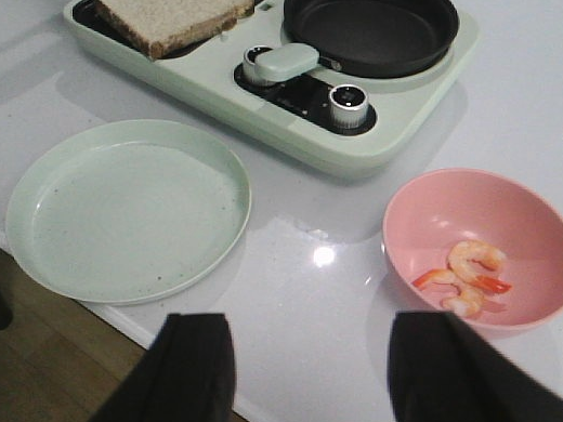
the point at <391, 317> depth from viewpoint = 0.39 meters
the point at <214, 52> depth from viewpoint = 0.49 meters
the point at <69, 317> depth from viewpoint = 1.23 meters
